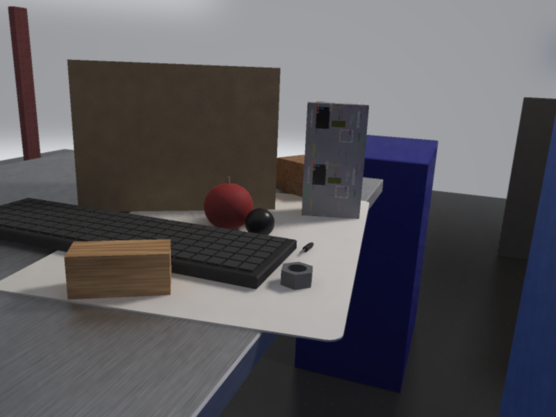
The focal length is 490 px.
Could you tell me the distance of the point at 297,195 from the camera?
89.0 cm

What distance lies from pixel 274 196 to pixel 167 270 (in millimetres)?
336

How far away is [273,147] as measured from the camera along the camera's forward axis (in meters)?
0.769

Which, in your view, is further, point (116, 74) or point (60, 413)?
point (116, 74)

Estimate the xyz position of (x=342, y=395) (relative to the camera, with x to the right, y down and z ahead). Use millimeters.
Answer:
(233, 677, 1792)

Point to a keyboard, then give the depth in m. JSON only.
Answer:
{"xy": [187, 240], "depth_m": 0.593}

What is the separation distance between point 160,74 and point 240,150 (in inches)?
6.28

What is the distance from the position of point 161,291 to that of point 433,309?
2.217 meters

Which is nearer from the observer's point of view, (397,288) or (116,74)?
(116,74)

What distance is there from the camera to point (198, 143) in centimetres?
74.6

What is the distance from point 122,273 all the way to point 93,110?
330 mm

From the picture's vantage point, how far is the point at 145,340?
41.0 cm

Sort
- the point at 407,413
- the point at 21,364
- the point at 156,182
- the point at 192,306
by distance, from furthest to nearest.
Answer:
the point at 407,413, the point at 156,182, the point at 192,306, the point at 21,364

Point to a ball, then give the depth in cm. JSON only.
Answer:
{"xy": [260, 222], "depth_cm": 64.0}

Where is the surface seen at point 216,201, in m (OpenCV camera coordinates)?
(-0.082, -0.009, 0.659)

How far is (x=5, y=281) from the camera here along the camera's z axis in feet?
1.649

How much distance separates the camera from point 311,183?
2.479ft

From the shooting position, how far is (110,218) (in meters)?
0.663

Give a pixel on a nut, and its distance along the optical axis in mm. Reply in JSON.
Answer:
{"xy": [296, 275], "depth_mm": 506}

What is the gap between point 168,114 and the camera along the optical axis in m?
0.727

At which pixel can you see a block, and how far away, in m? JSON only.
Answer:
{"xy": [118, 269], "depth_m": 0.471}
